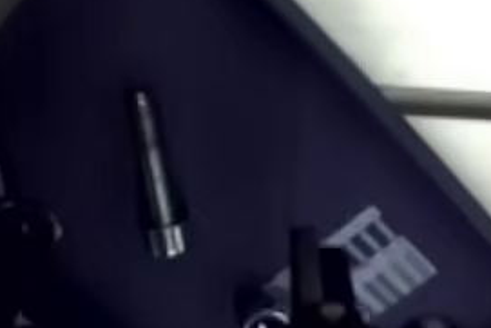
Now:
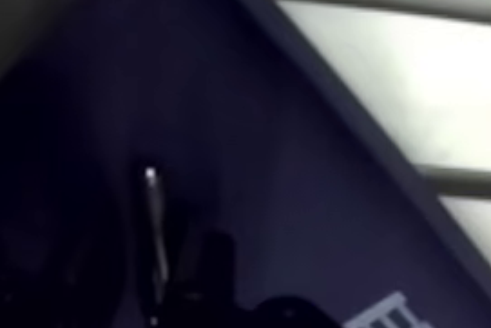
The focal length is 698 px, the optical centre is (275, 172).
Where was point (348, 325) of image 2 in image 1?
[330, 240]
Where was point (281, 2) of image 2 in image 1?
out of view
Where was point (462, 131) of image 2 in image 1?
[422, 53]
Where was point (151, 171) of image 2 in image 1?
[141, 94]
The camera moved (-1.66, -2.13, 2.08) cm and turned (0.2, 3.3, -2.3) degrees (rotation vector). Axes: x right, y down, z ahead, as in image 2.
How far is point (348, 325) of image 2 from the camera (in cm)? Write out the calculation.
Same point in image 1: (330, 240)
Lens distortion: small
Without the rotation = (330, 240) rotated by (-0.2, -3.3, 2.3) degrees = (287, 244)
Shift in y = 244 − 325 = -81 px
Pixels from centre = 244 − 172 = 72 px
Depth = (focal length × move down − pixels from centre × move ahead) ÷ shift = (698 × (-2.13) − 72 × 2.08) ÷ (-81) = (-1486.74 − 149.76) ÷ (-81) = -1636.5 ÷ (-81) = 20.2 cm
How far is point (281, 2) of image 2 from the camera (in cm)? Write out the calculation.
Same point in image 1: out of view, so can't triangulate
Depth ≈ 16.0 cm
